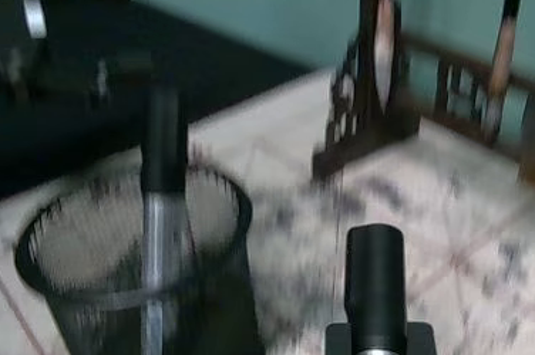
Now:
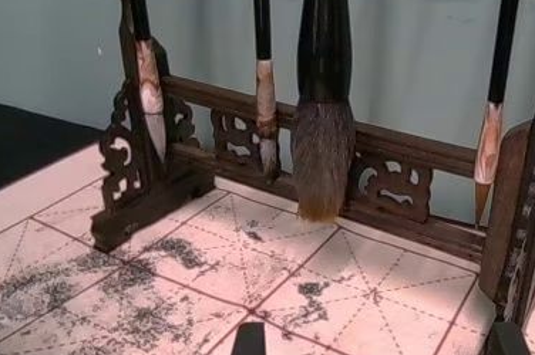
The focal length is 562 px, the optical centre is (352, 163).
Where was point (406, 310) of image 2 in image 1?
out of view
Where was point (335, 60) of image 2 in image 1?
out of view
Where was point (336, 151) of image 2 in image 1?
out of view
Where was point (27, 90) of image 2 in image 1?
[251, 20]
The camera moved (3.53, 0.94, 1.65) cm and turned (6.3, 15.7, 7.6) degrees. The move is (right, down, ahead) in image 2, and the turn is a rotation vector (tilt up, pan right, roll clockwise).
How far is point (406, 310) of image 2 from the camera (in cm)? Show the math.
Match in image 1: out of view, so can't triangulate
Estimated depth ≈ 31.5 cm
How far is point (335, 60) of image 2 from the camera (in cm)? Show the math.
Match in image 1: out of view, so can't triangulate
Estimated depth ≈ 25.1 cm
